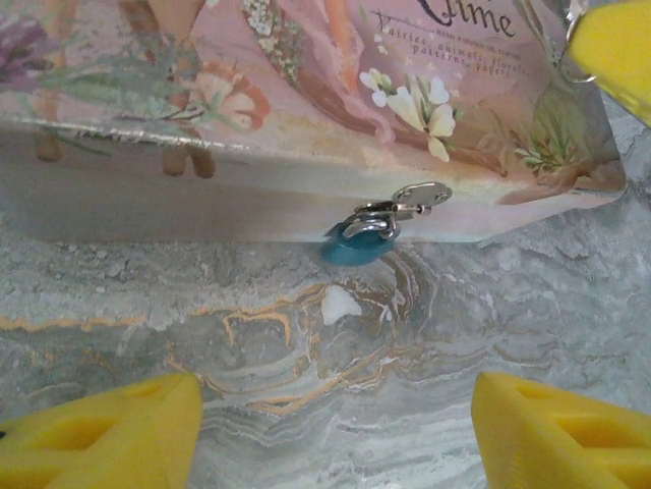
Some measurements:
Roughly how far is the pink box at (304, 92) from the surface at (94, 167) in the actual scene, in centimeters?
5.5 centimeters
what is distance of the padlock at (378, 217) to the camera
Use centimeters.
14.7 centimeters
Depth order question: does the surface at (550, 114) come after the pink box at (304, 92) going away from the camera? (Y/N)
Y
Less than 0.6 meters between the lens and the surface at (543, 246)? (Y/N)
Y
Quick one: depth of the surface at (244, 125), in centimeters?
9.4 centimeters
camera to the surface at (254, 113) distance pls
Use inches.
3.8 inches
